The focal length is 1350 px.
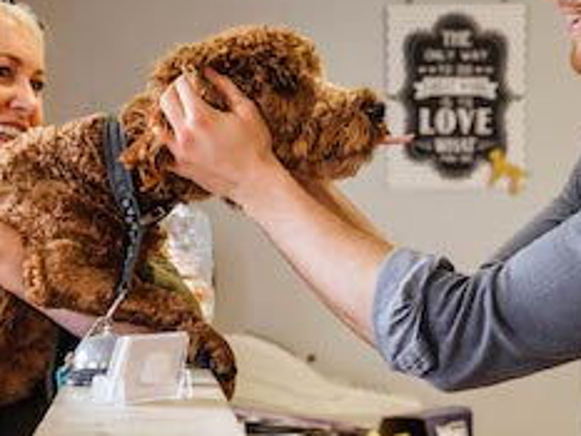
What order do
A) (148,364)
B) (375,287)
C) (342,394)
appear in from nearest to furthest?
(148,364) → (375,287) → (342,394)

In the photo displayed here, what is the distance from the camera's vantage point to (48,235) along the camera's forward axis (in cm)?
144

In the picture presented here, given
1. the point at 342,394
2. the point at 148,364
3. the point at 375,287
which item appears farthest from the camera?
the point at 342,394

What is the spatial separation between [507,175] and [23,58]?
94.3 inches

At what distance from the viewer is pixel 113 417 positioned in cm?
102

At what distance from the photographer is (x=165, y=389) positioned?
3.87 ft

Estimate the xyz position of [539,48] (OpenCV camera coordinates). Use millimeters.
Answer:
(721, -492, 4008)

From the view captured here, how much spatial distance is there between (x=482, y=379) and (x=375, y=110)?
0.35 m

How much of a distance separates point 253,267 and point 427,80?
2.45 feet

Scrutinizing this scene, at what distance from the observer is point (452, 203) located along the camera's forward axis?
397 cm

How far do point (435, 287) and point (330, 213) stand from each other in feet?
0.63

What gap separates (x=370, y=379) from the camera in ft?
12.7

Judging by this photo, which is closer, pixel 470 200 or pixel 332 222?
pixel 332 222

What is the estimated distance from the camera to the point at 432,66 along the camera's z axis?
13.0 ft

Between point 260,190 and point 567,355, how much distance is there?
0.35 meters

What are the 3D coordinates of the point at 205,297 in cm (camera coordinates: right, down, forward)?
(-19, 18, 306)

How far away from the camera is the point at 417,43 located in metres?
3.96

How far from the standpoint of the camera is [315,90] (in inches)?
60.4

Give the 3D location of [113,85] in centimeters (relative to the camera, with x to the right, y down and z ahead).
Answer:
(-51, -38, 386)

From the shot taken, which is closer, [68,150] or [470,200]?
[68,150]

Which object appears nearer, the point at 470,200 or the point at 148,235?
the point at 148,235

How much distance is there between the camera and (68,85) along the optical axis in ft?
12.6

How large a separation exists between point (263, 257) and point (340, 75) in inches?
22.6
